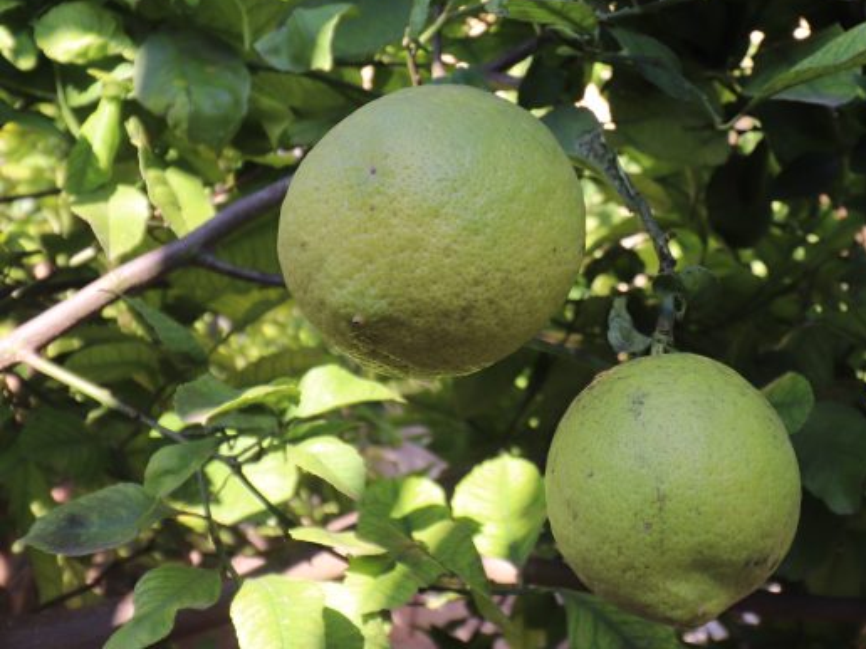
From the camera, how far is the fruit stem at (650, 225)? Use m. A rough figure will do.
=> ~0.72 m
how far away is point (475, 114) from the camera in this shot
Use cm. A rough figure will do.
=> ~71 cm
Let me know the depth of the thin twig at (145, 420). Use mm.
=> ~840 mm
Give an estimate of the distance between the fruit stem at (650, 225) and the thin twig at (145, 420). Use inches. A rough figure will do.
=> ~11 in
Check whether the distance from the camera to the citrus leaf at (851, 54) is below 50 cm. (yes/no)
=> no
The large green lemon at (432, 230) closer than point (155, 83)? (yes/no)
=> yes
